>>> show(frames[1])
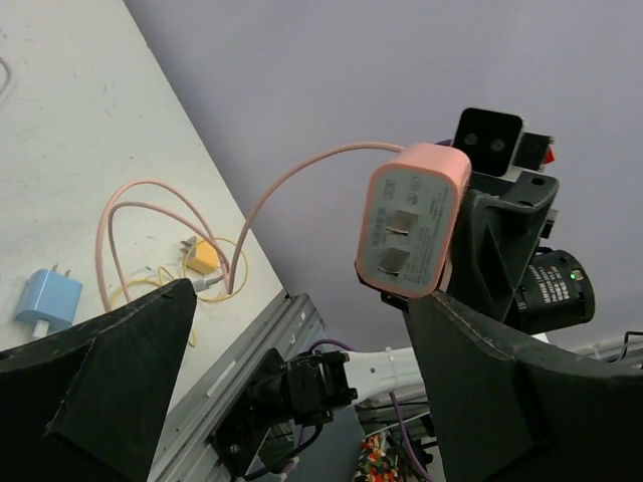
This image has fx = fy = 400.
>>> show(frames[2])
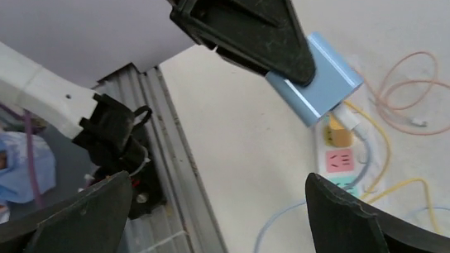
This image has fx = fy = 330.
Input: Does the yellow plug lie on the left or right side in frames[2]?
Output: right
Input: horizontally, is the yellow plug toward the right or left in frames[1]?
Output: left
